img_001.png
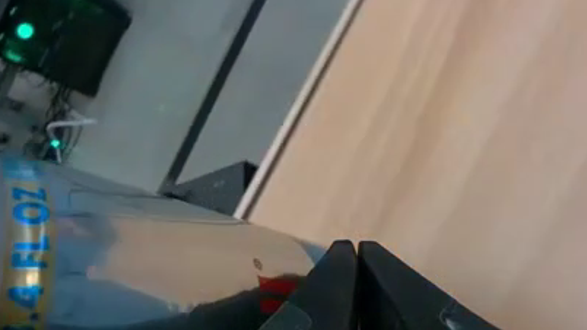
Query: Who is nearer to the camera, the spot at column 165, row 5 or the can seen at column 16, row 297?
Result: the can seen at column 16, row 297
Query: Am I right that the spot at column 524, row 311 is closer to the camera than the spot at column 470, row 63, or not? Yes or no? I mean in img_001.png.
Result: yes
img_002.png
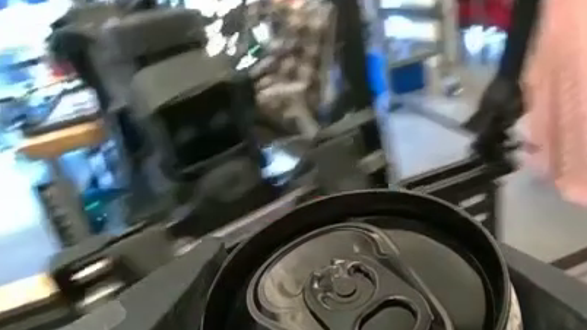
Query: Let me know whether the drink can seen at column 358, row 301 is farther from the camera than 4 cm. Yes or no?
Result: yes
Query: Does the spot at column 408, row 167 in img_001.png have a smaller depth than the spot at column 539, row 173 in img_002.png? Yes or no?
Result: yes
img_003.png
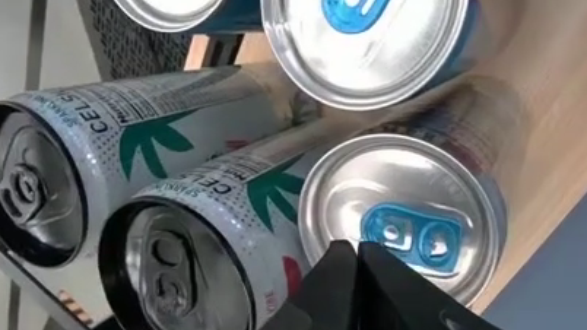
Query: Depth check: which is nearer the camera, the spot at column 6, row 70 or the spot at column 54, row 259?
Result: the spot at column 54, row 259
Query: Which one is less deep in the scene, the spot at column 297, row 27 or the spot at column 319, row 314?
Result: the spot at column 319, row 314
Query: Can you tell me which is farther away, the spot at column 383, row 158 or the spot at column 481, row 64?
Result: the spot at column 481, row 64
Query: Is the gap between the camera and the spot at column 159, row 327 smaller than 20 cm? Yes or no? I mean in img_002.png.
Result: yes
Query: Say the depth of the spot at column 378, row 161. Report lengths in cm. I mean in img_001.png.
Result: 18.6 cm
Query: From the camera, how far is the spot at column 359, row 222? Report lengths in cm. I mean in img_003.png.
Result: 12.3 cm
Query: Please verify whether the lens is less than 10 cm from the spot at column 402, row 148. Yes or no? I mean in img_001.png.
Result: no
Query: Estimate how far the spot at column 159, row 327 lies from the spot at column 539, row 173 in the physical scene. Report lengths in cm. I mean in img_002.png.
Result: 327.2 cm
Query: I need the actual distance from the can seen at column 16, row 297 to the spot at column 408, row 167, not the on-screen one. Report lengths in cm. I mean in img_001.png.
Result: 13.6 cm
